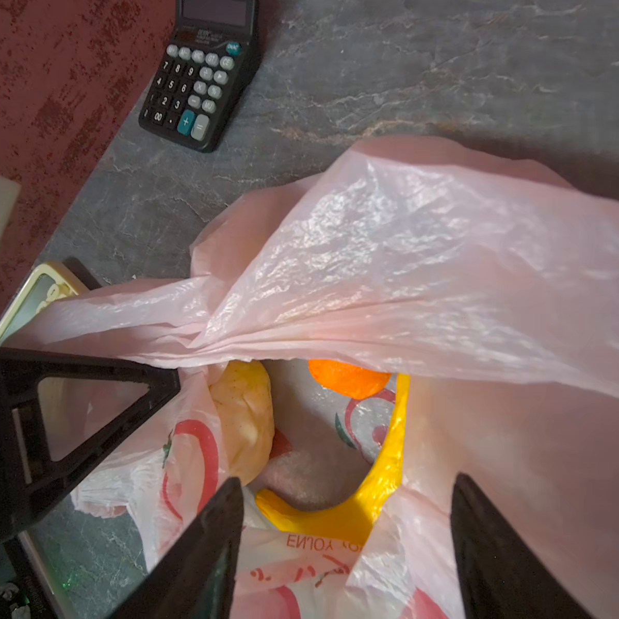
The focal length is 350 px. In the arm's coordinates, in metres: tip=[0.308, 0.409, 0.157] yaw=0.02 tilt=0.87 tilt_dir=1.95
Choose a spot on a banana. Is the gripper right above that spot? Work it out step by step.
Banana: pixel (383, 482)
Spot straight below the gripper: (397, 470)
Offset right in the picture ≈ -0.015 m
Offset up in the picture ≈ -0.009 m
Picture right, in the arm's axes = (cos(yaw), sin(yaw)) = (cos(0.02), sin(0.02)) = (1.000, 0.020)
Picture up, in the arm's axes = (-sin(yaw), cos(yaw)) = (-0.020, 1.000)
Move = offset right × picture right + offset up × picture up = -0.015 × (1.000, 0.020) + (-0.009) × (-0.020, 1.000) = (-0.015, -0.009) m
New position = tip + move = (0.308, 0.409) + (-0.015, -0.009) = (0.293, 0.400) m
Length of the move = √((-0.015)² + (-0.009)²) = 0.017 m
Lined up (within 0.02 m)? 0.017 < 0.02, so yes
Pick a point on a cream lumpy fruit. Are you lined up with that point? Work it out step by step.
Cream lumpy fruit: pixel (244, 418)
Spot straight below the gripper: (397, 470)
Offset right in the picture ≈ -0.093 m
Offset up in the picture ≈ 0.022 m
Picture right, in the arm's axes = (cos(yaw), sin(yaw)) = (cos(0.02), sin(0.02)) = (1.000, 0.020)
Picture up, in the arm's axes = (-sin(yaw), cos(yaw)) = (-0.020, 1.000)
Move = offset right × picture right + offset up × picture up = -0.093 × (1.000, 0.020) + 0.022 × (-0.020, 1.000) = (-0.093, 0.020) m
New position = tip + move = (0.308, 0.409) + (-0.093, 0.020) = (0.215, 0.429) m
Length of the move = √((-0.093)² + 0.020²) = 0.095 m
Lined up (within 0.02 m)? 0.095 ≥ 0.02, so no
